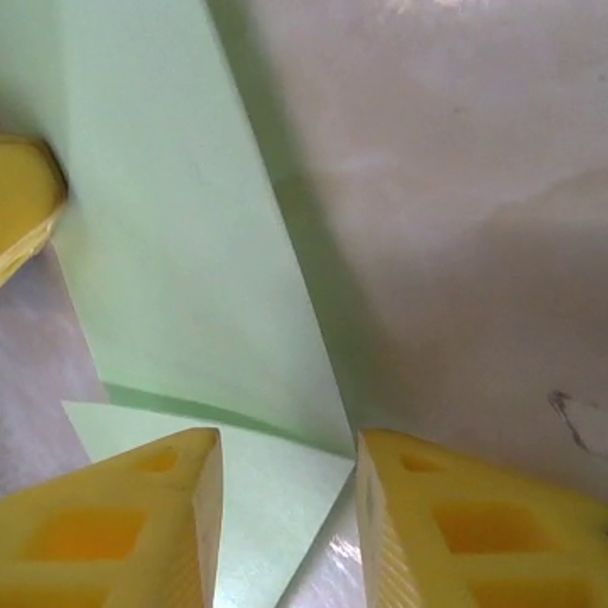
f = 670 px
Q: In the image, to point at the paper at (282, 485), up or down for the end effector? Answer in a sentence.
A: The gripper should go down.
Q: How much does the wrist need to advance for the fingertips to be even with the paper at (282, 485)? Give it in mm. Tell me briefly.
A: 22 mm ahead.
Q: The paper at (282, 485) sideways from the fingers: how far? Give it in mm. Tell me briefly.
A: Best guess: 1 mm left.
